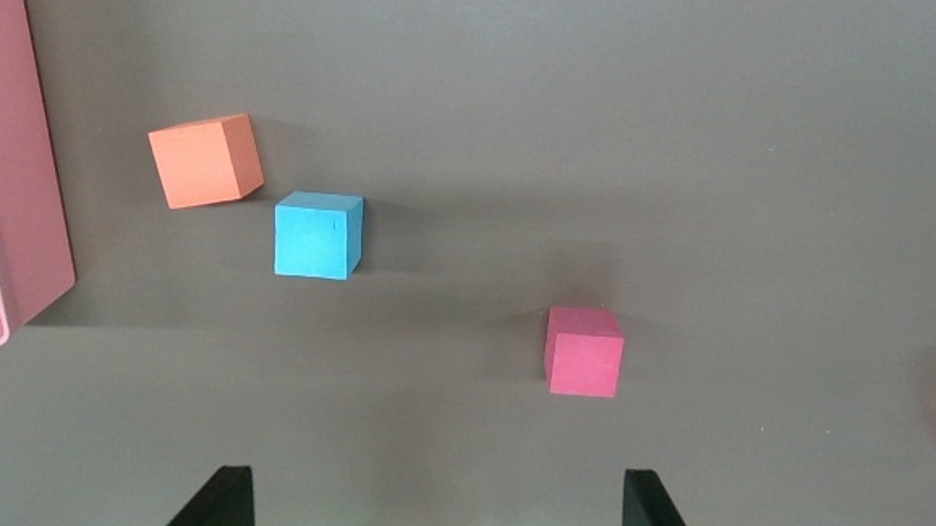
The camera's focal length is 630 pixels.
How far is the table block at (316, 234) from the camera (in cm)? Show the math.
True size ~ 7.3 cm
Edges: (276, 234), (362, 236)
Size in the image = sqrt((362 - 276)**2 + (236 - 234)**2) = 86 px
Depth = focal length * true size / size in the image = 630 * 7.3 / 86 = 53.5 cm
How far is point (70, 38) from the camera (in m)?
0.523
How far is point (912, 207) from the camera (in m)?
0.567
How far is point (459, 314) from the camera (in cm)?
60.1
